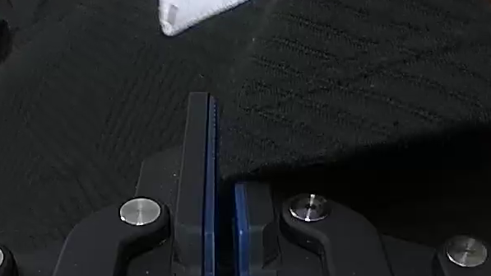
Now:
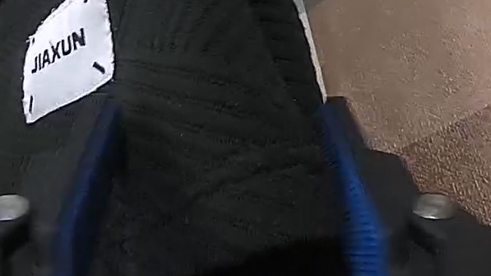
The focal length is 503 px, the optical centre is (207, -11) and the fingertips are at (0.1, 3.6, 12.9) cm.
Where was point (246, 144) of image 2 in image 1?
[449, 19]
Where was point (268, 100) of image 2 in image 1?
out of view
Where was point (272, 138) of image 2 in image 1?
[475, 17]
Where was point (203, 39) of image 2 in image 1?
out of view
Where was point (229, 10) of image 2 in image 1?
out of view
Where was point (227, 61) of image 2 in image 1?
out of view
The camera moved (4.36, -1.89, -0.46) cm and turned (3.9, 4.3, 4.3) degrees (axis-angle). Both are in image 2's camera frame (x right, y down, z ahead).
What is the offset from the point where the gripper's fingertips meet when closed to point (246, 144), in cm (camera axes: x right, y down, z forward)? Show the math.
Match in image 1: (449, 19)
Lens distortion: too large to triangulate
Depth by eye ≈ 11.0 cm
Right of the camera = (x - centre x) × depth / focal length = (246 - 207) × 11.0 / 503 = 0.9 cm
Down from the camera = (y - centre y) × depth / focal length = (144 - (-11)) × 11.0 / 503 = 3.4 cm
Offset = (right, down, depth) - fingertips = (0.9, 3.4, 11.0) - (0.1, 3.6, 12.9) = (0.8, -0.2, -1.9) cm
If I closed now, would that point be between the fingertips? yes
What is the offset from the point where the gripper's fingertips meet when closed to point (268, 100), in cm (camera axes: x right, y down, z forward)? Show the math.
Match in image 1: out of view, so can't triangulate
Depth by eye ≈ 11.9 cm
Right of the camera = (x - centre x) × depth / focal length = (268 - 207) × 11.9 / 503 = 1.4 cm
Down from the camera = (y - centre y) × depth / focal length = (100 - (-11)) × 11.9 / 503 = 2.6 cm
Offset = (right, down, depth) - fingertips = (1.4, 2.6, 11.9) - (0.1, 3.6, 12.9) = (1.3, -1.0, -1.0) cm
If I closed now, would that point be between the fingertips? maybe
